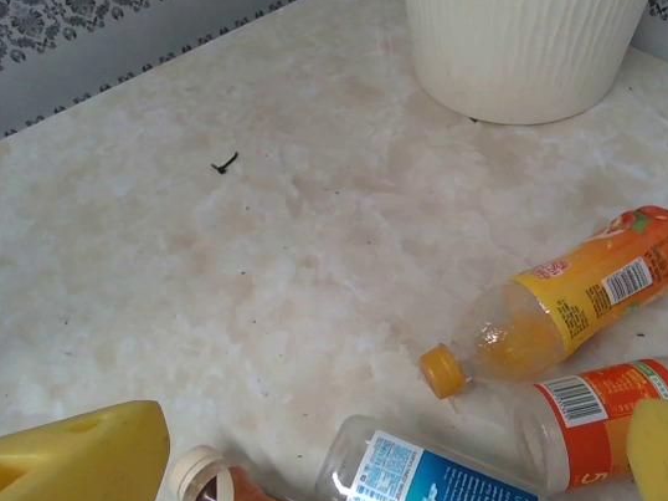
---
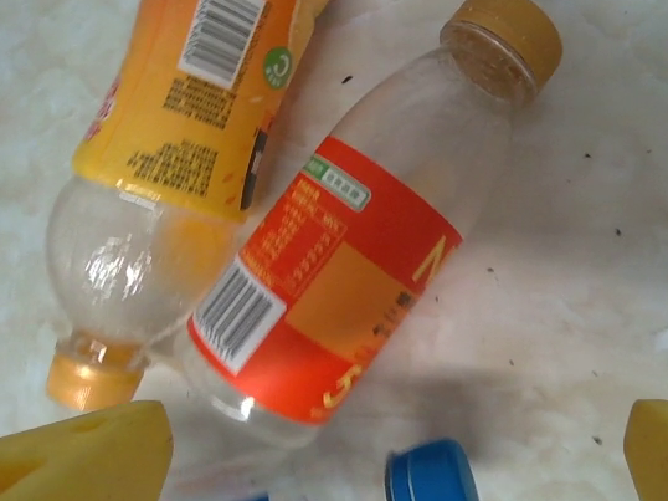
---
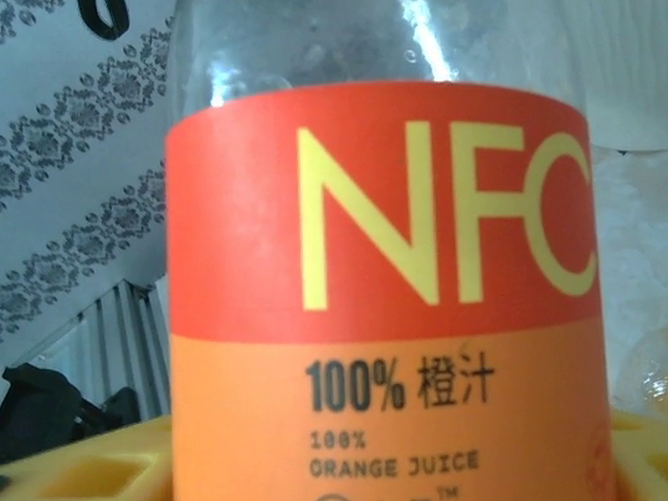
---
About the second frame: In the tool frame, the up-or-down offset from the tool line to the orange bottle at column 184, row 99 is 0.045 meters up.
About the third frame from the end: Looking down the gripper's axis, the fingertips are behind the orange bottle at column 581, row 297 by 0.189 meters.
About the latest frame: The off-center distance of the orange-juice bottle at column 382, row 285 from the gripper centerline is 0.002 meters to the left.
